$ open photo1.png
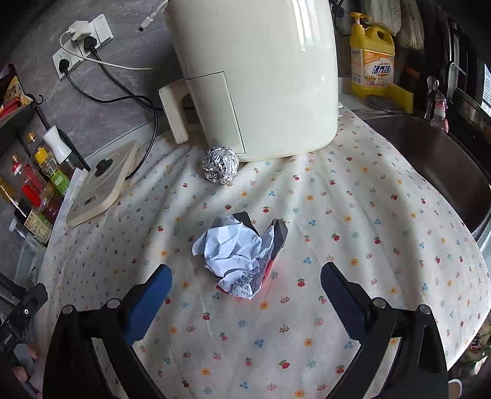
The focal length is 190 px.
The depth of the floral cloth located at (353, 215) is 17.6 centimeters.
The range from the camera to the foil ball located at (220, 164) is 21.6 centimeters.
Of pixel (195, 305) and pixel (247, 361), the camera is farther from pixel (195, 305).
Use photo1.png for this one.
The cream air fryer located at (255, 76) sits 15.8 centimeters from the camera.
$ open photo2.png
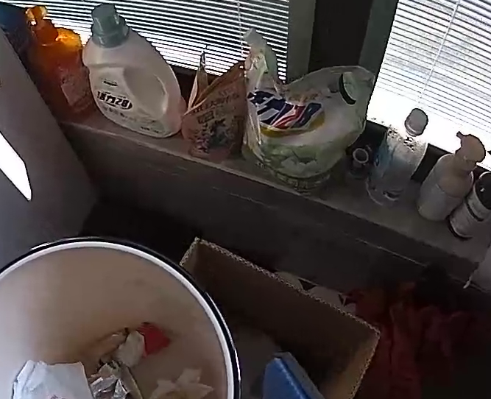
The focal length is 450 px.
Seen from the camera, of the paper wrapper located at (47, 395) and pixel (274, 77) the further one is pixel (274, 77).
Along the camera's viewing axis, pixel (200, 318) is 33.9 centimeters out.
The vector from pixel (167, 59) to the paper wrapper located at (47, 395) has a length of 53.0 centimeters.
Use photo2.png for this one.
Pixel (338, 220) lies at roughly 75.7 centimeters from the camera.
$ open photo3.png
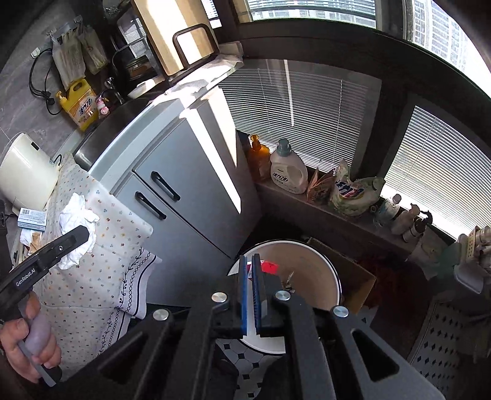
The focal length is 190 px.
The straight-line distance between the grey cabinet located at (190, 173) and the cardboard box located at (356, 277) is 67.2 centimeters.
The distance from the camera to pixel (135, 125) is 34.9 centimeters.
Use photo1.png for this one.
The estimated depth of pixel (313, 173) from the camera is 22.5 centimeters.
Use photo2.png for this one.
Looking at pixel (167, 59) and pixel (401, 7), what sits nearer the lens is pixel (401, 7).
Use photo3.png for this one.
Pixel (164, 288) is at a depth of 60.2 centimeters.
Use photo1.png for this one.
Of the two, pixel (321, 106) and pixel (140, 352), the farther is pixel (321, 106).
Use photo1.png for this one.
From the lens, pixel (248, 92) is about 17.2 centimeters away.
